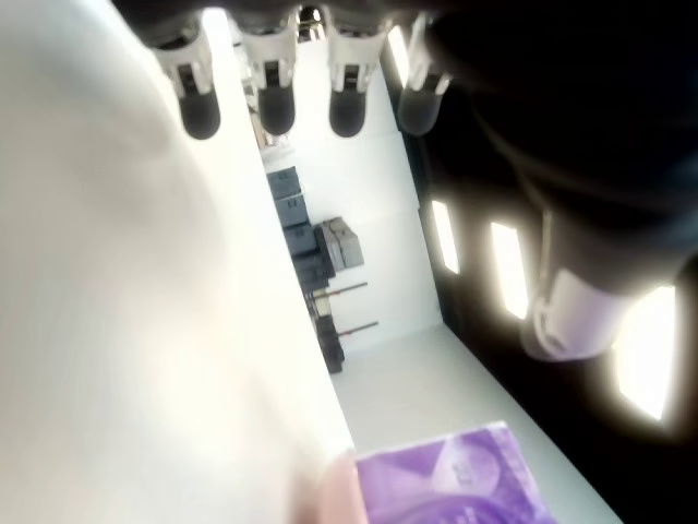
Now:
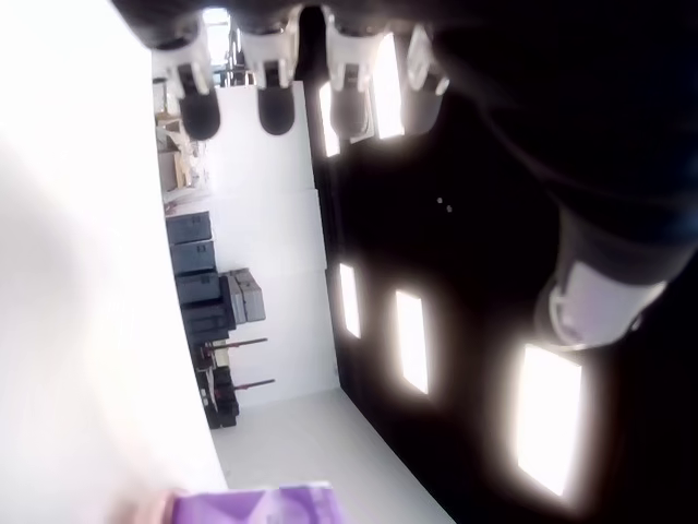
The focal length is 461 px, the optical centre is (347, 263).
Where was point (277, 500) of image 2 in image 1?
[460, 448]
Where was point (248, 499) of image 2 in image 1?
[428, 451]
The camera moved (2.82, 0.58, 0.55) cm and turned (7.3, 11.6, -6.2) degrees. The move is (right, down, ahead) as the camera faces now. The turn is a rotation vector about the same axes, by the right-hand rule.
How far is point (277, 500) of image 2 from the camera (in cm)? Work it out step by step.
In image 1: (460, 448)
Lens distortion: too large to triangulate
Depth ≈ 14.9 cm
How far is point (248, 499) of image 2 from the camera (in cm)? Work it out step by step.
In image 1: (428, 451)
Lens distortion: too large to triangulate
Depth ≈ 14.8 cm
